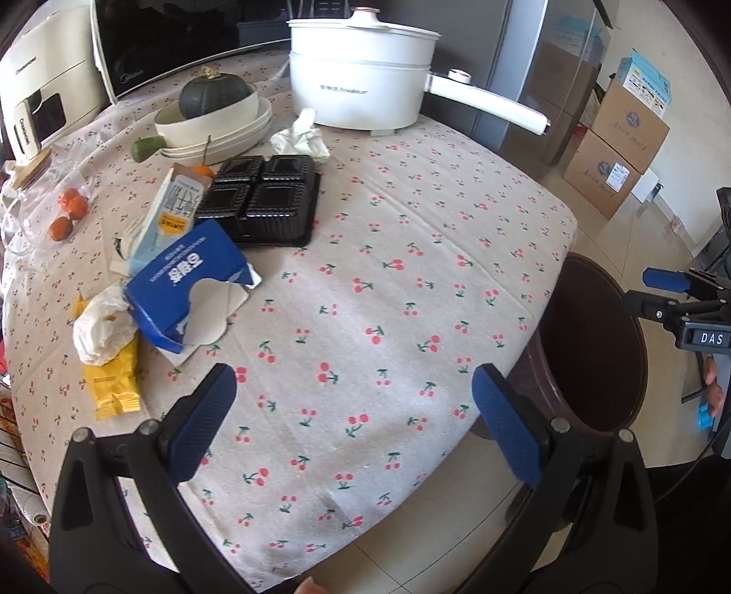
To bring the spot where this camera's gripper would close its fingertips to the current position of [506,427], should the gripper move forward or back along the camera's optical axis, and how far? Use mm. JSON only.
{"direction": "back", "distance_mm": 57}

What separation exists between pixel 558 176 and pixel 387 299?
131.2cm

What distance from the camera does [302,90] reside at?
0.33 meters

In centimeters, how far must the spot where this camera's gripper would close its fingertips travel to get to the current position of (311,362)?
7.1

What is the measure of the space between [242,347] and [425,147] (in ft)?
1.18

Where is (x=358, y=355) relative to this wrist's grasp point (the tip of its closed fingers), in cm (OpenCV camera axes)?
(0.4, 1.3, 6.4)

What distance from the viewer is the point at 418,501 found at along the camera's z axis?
37.5 cm

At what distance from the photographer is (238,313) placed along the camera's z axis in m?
0.21

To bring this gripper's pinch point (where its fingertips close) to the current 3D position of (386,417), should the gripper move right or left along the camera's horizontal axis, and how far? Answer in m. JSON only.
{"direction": "right", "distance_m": 0.022}

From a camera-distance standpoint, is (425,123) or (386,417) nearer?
(386,417)

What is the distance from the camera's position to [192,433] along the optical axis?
0.222 feet

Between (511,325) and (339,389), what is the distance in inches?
5.89

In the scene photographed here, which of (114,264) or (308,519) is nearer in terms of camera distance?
(308,519)

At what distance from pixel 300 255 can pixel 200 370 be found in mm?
126

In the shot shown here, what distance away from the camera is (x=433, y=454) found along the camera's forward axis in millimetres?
162

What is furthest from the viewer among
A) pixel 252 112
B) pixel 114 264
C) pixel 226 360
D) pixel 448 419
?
pixel 252 112

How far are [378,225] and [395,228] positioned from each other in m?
0.02

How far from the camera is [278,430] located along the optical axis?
16.6 centimetres

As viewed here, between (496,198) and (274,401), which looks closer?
(274,401)

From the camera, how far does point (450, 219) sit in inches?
10.94

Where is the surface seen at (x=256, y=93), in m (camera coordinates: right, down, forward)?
(-0.129, -0.260, 0.294)

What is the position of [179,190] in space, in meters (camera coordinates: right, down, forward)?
(-0.165, -0.093, 0.219)

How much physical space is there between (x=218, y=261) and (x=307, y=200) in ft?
0.33

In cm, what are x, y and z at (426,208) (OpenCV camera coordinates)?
(7.8, -8.5, 28.4)

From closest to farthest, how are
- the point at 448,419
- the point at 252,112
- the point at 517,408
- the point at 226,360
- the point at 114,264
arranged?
1. the point at 517,408
2. the point at 448,419
3. the point at 226,360
4. the point at 114,264
5. the point at 252,112

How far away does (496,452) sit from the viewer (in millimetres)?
423

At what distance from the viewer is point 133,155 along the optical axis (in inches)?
9.26
